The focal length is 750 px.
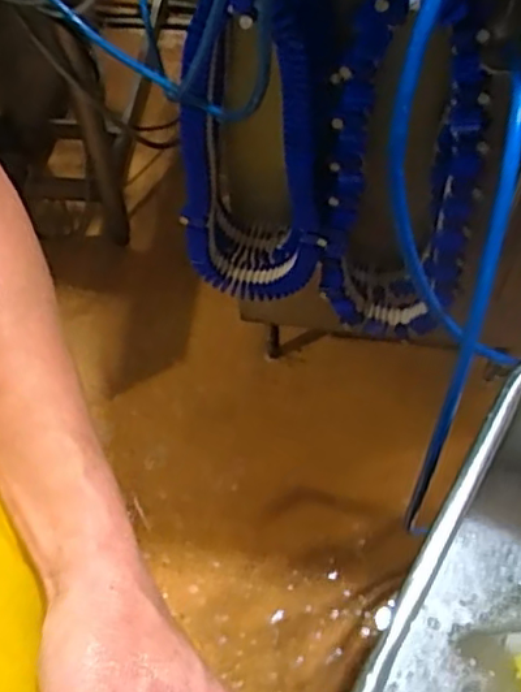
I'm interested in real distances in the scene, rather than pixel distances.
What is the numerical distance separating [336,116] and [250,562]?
33.44 inches

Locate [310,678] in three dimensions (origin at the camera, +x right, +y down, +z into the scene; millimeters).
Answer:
(78, 521, 1208)

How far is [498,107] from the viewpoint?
0.694 metres

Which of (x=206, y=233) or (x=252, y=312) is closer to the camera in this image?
(x=206, y=233)

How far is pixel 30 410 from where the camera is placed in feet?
1.102

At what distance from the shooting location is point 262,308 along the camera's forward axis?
1.266 m

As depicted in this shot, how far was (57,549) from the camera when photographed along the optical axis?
32.2cm

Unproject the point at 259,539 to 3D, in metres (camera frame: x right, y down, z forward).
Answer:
(-0.002, 0.346, 1.366)

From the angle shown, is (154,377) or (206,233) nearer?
(206,233)

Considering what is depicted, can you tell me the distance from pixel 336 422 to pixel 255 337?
232 mm

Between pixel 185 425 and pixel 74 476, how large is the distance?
1161mm

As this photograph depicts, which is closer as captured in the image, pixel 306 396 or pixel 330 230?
pixel 330 230

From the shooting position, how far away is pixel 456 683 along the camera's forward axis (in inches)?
33.66

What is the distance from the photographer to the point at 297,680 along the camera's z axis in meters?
1.210

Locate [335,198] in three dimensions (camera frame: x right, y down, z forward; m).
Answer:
(0.083, -0.165, 0.831)

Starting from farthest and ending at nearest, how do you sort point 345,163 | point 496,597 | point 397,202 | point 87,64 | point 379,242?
point 87,64 > point 379,242 > point 496,597 > point 345,163 > point 397,202

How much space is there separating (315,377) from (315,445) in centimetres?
13.4

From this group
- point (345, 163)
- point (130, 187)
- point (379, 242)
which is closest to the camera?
point (345, 163)

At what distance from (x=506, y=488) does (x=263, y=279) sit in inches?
16.21

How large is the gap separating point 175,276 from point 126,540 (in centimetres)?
128.6

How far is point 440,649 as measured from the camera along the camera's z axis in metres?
0.878

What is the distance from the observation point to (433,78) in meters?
0.772

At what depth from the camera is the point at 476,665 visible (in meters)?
0.871
